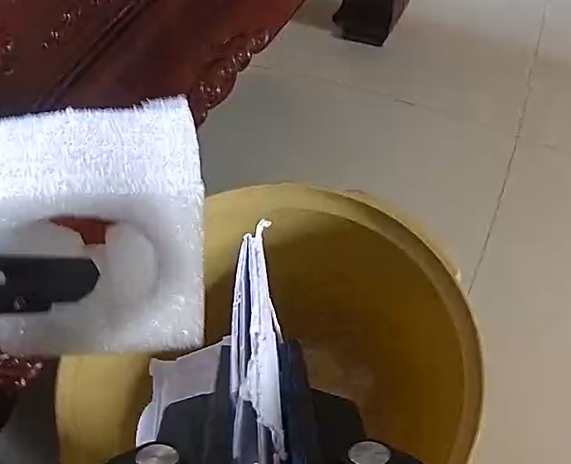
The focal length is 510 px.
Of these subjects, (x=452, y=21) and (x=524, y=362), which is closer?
(x=524, y=362)

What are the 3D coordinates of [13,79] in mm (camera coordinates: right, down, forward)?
(-167, -95, 273)

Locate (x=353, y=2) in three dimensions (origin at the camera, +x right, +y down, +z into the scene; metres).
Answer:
(0.115, -0.373, 0.766)

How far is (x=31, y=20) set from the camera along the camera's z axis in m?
0.266

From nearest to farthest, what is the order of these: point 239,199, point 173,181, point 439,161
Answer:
point 173,181 → point 239,199 → point 439,161

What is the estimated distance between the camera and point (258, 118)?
771mm

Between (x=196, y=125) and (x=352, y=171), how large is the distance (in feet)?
1.090

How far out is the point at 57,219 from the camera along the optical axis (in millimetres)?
155

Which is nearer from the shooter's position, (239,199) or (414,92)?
(239,199)

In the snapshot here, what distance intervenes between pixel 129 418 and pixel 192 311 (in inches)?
9.80

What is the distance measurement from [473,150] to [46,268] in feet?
2.114

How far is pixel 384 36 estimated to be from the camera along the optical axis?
792mm

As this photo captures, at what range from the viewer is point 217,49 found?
40.4 cm

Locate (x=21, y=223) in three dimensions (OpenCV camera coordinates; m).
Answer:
(-0.079, -0.003, 0.138)

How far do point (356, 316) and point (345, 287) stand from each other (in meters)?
0.054

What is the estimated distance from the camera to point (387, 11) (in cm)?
75.0

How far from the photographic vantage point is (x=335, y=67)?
802 millimetres

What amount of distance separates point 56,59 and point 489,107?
625mm

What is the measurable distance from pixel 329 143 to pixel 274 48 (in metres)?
0.245

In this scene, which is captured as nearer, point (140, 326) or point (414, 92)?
point (140, 326)

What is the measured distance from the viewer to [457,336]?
30.1cm

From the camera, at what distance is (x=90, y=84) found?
0.319 m

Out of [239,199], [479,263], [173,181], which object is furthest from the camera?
[479,263]
